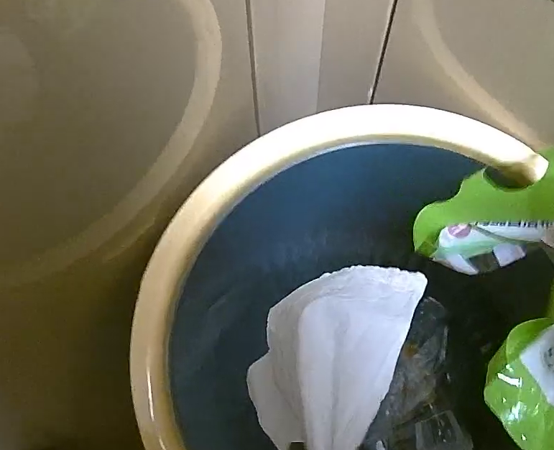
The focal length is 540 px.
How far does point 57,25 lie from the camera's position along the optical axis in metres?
0.182

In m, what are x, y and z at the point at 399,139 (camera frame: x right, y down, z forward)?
(0.077, -0.057, 0.338)

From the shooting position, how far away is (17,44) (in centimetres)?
17.0

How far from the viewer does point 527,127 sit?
0.321m

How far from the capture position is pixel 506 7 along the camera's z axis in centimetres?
27.3

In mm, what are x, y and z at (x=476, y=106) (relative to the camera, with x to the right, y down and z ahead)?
(134, -86, 347)

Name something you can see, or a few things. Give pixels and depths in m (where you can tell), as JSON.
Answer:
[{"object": "tissue", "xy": [335, 349]}, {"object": "bin", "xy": [156, 349], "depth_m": 0.266}]

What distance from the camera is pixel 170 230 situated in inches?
11.15

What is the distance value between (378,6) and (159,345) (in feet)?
0.870

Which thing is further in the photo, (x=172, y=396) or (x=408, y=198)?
(x=408, y=198)

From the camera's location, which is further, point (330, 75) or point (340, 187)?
point (330, 75)

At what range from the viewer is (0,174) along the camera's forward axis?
20.4 cm

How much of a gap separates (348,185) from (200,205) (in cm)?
11.9

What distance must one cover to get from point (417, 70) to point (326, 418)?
30.3 cm

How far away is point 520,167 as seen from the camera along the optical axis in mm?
319

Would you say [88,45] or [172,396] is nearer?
[88,45]

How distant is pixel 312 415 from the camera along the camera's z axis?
12.8cm

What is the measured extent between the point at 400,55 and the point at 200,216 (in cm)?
19.5
